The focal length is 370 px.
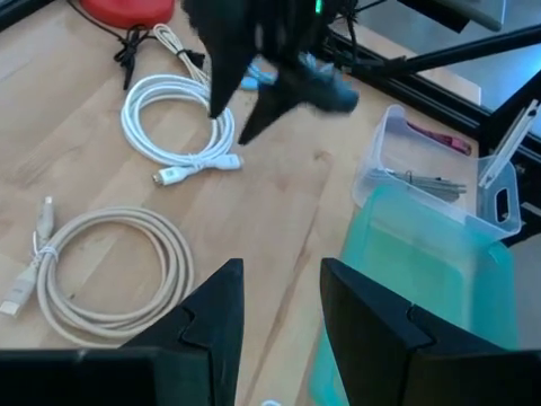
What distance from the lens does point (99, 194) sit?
395mm

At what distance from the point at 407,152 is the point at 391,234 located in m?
0.172

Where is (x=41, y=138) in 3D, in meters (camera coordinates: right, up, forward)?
(-0.268, 0.076, 0.406)

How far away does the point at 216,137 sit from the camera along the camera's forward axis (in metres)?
0.490

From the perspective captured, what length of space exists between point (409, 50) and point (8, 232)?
756 millimetres

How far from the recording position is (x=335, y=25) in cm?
69.4

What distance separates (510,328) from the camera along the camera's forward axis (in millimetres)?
404

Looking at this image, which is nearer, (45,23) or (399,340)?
(399,340)

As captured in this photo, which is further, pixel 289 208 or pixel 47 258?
pixel 289 208

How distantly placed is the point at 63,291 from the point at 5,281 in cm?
5.3

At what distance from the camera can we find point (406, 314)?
0.236ft

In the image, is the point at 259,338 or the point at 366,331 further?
the point at 259,338

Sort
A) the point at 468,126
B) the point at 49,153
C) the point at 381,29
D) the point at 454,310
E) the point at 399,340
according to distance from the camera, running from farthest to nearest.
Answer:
the point at 381,29, the point at 468,126, the point at 454,310, the point at 49,153, the point at 399,340

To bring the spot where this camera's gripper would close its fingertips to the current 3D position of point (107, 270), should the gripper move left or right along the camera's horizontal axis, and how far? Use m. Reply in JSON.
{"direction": "left", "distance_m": 0.167}

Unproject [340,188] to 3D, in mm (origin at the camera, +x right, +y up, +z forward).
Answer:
(96, 19, 512)

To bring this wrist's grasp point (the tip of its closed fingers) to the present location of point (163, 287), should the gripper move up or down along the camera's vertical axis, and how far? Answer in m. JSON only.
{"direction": "down", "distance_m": 0.065}

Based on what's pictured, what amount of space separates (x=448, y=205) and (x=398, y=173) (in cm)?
11.0

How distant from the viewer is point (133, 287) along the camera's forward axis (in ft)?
1.165

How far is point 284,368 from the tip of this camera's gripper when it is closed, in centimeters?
29.1

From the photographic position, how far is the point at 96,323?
1.073 feet

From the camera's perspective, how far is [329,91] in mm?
294

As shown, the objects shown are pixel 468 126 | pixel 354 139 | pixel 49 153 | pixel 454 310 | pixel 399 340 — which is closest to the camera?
pixel 399 340

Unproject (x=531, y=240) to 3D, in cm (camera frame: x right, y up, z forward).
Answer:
(132.5, -19.3, 193.1)

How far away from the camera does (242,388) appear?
1.114 feet

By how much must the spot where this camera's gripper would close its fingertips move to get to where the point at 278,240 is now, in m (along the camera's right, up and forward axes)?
(0.006, -0.025, 0.328)

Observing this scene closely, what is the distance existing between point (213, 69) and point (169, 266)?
203 millimetres

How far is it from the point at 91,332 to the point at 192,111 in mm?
310
